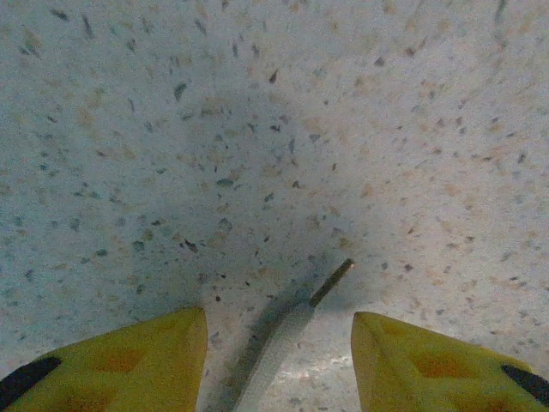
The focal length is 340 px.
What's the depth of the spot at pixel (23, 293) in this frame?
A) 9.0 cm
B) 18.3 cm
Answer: A
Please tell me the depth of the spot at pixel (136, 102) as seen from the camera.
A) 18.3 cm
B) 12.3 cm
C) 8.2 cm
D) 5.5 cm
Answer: C
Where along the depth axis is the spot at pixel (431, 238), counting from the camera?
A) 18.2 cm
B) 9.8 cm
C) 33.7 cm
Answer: B
